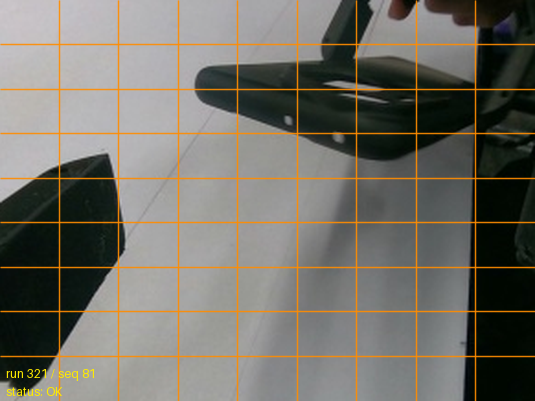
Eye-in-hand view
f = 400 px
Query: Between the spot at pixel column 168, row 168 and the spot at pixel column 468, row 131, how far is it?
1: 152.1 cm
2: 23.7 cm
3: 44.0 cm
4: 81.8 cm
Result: 2
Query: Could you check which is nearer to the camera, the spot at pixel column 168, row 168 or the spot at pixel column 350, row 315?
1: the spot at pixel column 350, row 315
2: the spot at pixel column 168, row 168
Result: 1
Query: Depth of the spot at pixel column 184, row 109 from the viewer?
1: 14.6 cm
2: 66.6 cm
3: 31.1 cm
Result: 3
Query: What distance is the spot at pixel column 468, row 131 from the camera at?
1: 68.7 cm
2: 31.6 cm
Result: 2
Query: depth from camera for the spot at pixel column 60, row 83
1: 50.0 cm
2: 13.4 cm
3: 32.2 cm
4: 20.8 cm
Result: 3
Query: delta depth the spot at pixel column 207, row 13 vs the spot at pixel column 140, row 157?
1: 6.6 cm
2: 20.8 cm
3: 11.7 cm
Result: 3
